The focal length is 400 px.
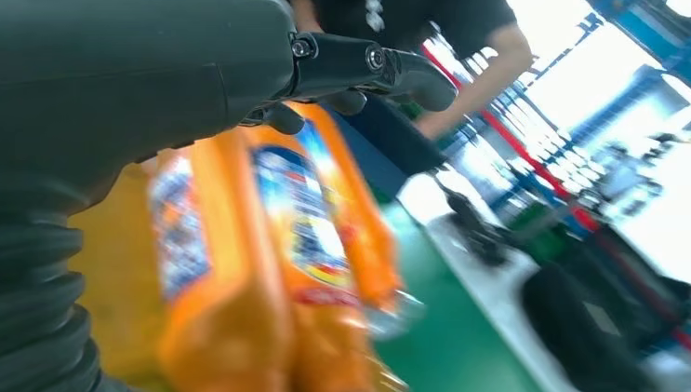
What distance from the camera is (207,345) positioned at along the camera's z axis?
228 millimetres

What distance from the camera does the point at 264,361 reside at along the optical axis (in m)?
0.236

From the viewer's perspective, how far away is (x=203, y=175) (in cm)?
28.8

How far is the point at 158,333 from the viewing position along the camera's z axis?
265 millimetres

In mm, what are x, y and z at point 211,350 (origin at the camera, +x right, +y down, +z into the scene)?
(-76, 88, 228)

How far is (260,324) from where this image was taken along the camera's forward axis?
0.780 ft

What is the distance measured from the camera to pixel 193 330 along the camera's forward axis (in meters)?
0.230

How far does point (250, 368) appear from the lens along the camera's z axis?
232 mm

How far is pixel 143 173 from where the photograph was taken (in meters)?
0.348

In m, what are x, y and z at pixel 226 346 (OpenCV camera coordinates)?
(-0.068, 0.087, 0.230)

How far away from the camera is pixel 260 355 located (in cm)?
23.6
